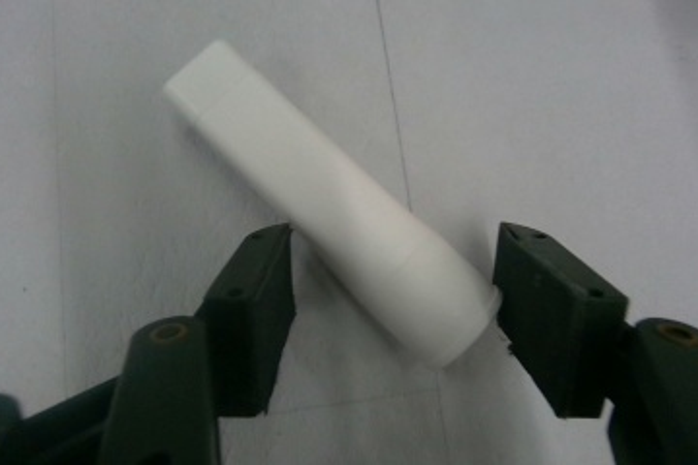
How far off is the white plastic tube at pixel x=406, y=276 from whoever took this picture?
Approximately 9 cm
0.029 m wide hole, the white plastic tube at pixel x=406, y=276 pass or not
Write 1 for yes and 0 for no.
1
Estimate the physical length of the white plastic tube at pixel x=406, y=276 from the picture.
Approximately 9 cm
